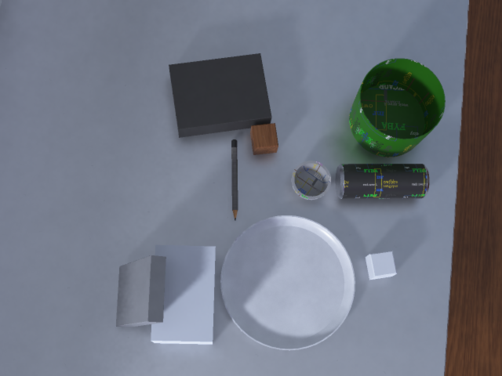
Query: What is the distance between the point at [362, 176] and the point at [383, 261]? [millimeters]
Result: 128
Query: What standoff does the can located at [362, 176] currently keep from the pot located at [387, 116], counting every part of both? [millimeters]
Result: 18
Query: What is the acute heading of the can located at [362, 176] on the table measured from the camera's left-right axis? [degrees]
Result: 1
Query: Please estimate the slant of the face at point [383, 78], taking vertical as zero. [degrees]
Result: 2
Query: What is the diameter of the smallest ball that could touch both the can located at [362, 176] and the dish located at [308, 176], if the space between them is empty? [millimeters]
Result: 10
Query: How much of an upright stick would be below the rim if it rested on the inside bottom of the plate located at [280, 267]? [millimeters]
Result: 12
